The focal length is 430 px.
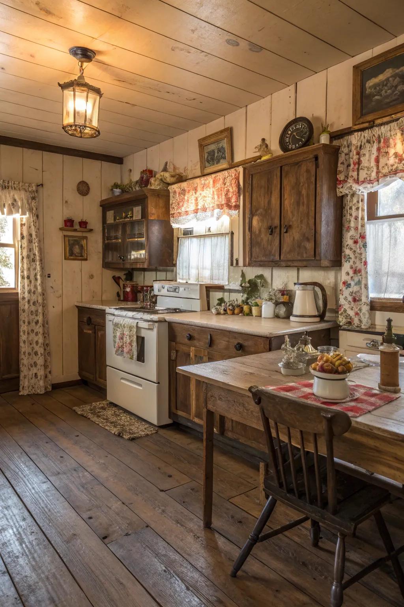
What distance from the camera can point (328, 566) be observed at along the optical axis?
1.86 m

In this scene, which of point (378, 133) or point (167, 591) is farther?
point (378, 133)

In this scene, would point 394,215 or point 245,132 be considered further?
point 245,132

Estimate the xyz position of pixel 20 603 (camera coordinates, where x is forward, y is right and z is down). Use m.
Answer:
(1.67, -0.71, 1.17)

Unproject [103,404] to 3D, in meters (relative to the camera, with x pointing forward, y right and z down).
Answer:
(4.24, -0.98, 1.00)

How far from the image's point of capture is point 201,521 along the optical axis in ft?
7.29

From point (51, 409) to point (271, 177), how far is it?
9.54ft

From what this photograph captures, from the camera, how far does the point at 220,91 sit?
331 centimetres

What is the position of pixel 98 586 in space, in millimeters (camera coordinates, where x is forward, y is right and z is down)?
(1759, -428, 1163)

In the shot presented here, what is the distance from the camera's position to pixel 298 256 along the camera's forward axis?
116 inches

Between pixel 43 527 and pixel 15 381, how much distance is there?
107 inches

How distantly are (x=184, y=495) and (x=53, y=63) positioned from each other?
2890mm

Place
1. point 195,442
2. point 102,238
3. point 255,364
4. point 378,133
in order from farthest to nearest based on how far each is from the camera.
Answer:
point 102,238 → point 195,442 → point 378,133 → point 255,364

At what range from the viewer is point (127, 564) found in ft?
6.21

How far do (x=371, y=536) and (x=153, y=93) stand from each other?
3288mm

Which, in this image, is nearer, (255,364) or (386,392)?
(386,392)

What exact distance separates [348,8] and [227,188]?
65.3 inches

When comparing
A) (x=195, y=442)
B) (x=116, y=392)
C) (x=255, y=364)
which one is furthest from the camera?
(x=116, y=392)

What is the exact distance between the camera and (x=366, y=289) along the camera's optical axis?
2.80 metres

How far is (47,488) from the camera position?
2.57 metres

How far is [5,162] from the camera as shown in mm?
4457

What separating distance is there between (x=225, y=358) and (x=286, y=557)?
133 cm

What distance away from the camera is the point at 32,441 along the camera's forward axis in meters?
3.29
